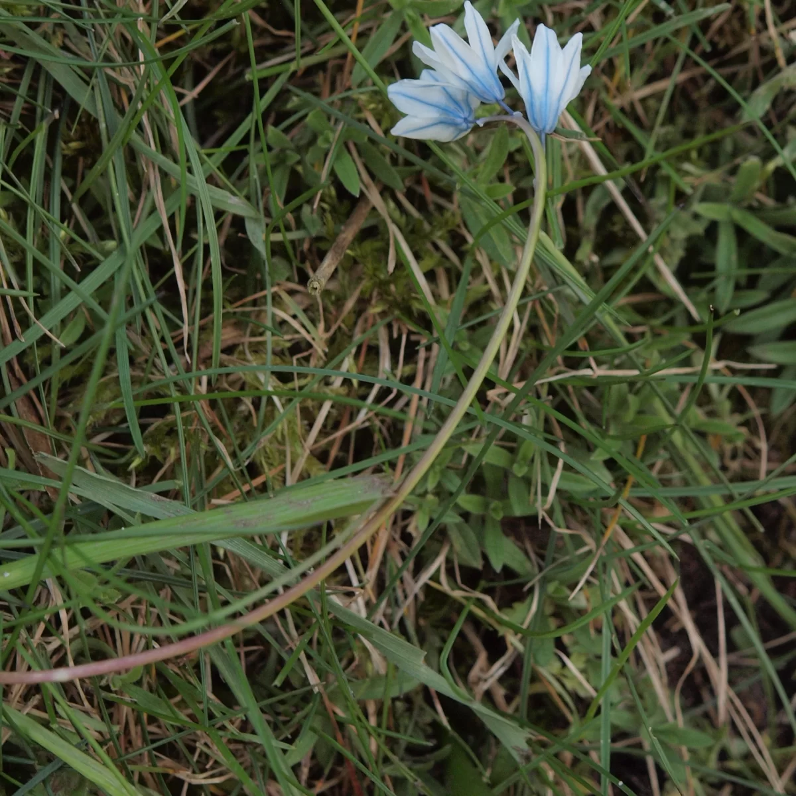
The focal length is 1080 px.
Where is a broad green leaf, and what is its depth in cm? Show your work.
Pixel: (726, 265)
Opposite edges: (723, 314), (728, 221)
Size in pixels = √((728 - 723)² + (314 - 221)²) = 93 px
Physical size ≈ 2.0 cm
Depth = focal length · physical size / size in pixels = 1080 · 2.0 / 93 = 23.2 cm
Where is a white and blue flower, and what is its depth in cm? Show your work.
Pixel: (548, 76)
Opposite edges: (542, 142), (552, 30)
Size in pixels = √((552 - 542)² + (142 - 30)²) = 112 px
Physical size ≈ 1.7 cm
Depth = focal length · physical size / size in pixels = 1080 · 1.7 / 112 = 16.4 cm
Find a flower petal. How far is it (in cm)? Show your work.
Pixel: (569, 73)
Opposite edges: (556, 123), (577, 33)
Size in pixels = √((577 - 556)² + (123 - 33)²) = 92 px
Physical size ≈ 1.4 cm
Depth = focal length · physical size / size in pixels = 1080 · 1.4 / 92 = 16.4 cm
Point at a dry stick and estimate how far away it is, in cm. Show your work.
Pixel: (339, 247)
Opposite edges: (311, 293), (369, 198)
Size in pixels = √((369 - 311)² + (293 - 198)²) = 111 px
Physical size ≈ 2.1 cm
Depth = focal length · physical size / size in pixels = 1080 · 2.1 / 111 = 20.4 cm
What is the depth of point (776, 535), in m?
0.246
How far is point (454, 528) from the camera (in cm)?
21.3
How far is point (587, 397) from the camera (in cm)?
22.1
